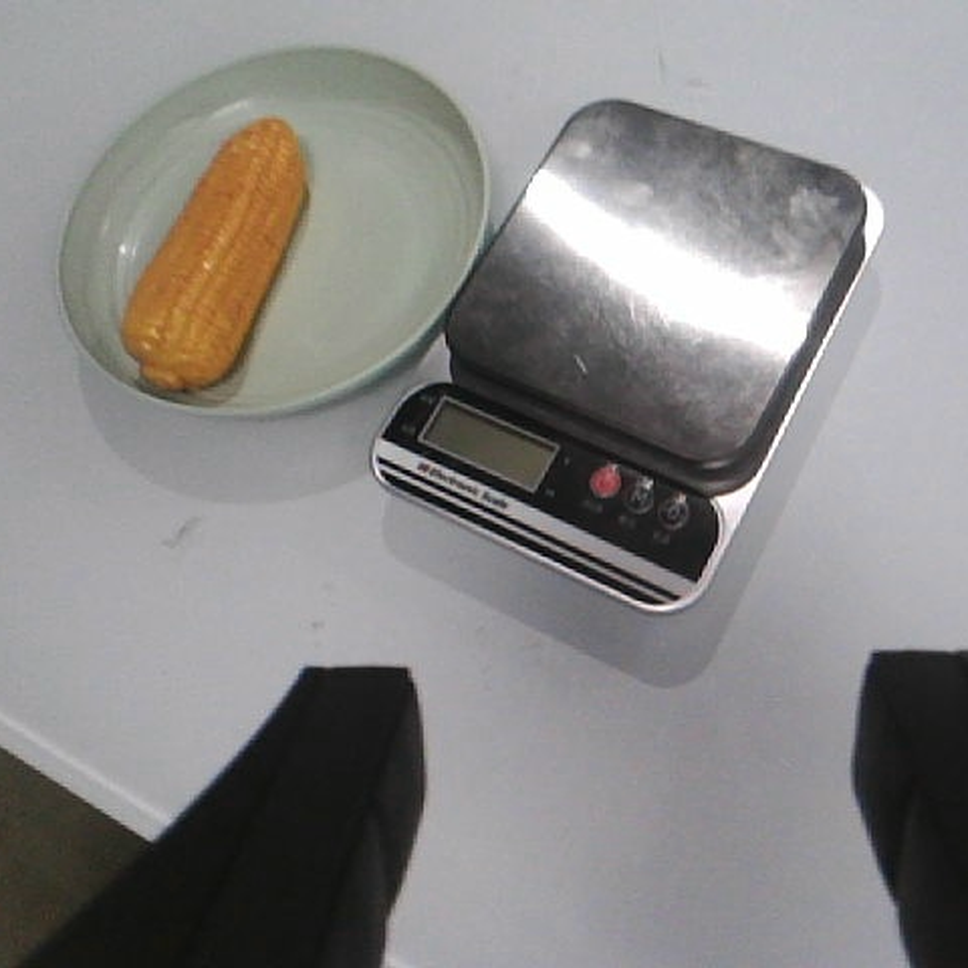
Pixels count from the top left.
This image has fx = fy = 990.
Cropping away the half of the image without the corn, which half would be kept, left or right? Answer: Left.
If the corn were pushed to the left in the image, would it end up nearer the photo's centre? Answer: No.
